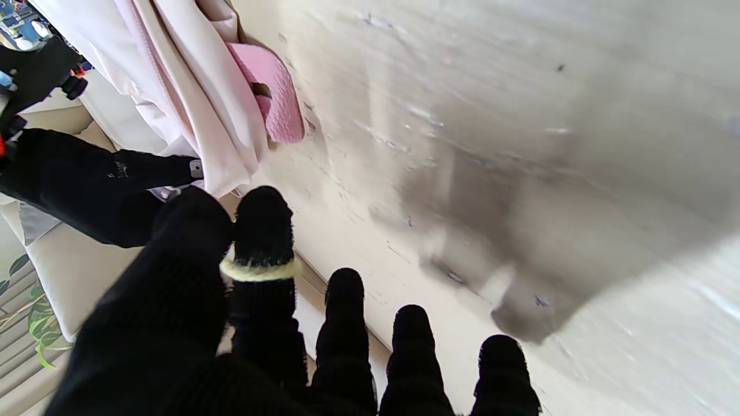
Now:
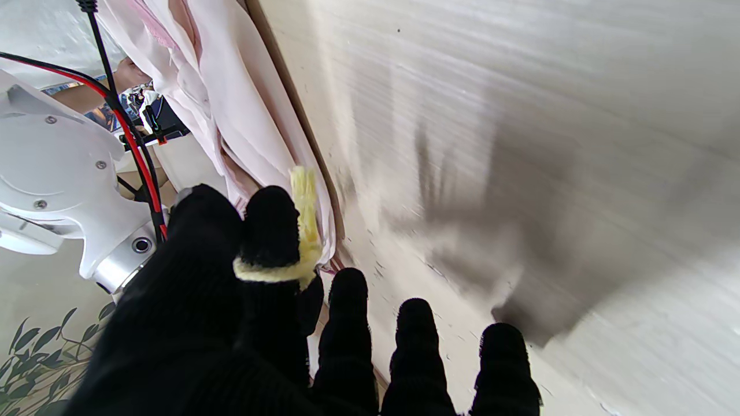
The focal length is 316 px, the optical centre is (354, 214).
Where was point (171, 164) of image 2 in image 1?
[93, 100]
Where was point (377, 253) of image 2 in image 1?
[299, 85]
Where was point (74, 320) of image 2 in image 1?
out of view
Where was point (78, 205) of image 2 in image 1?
out of view
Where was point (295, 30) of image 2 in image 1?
out of view
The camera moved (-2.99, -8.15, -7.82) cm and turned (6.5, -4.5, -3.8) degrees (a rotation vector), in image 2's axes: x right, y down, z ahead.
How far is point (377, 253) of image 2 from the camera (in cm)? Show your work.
Same point in image 1: (299, 85)
Lens distortion: small
Corrected for the turn = (299, 85) rotated by (-6.5, 4.5, 3.8) degrees = (333, 124)
Disparity in y = 124 - 253 = -129 px
Pixels from centre = 124 - 214 = -90 px
Depth = (focal length × move down - pixels from centre × move ahead) / disparity = (316 × (-8.15) - (-90) × (-7.82)) / (-129) = (-2575.4 - 703.8) / (-129) = -3279.2 / (-129) = 25.4 cm
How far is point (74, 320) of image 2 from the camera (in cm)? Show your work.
Same point in image 1: out of view, so can't triangulate
Depth ≈ 60.0 cm
